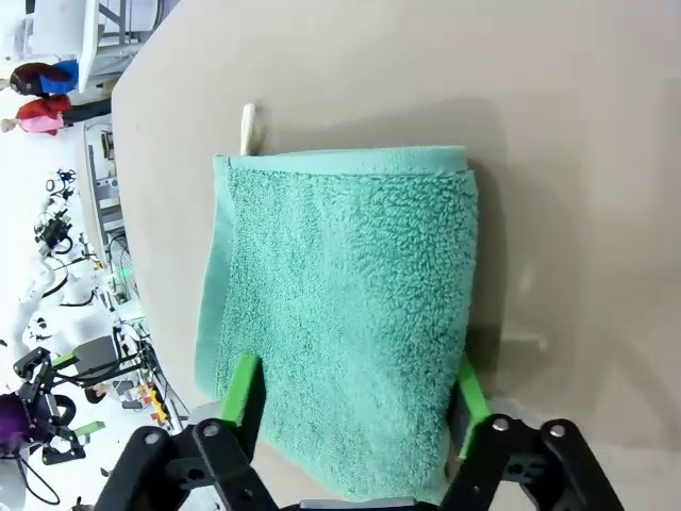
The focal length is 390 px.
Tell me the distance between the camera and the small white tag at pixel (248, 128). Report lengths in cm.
22.0 cm
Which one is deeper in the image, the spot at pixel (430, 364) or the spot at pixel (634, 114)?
The spot at pixel (430, 364)
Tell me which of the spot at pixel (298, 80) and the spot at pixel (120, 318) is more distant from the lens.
The spot at pixel (120, 318)
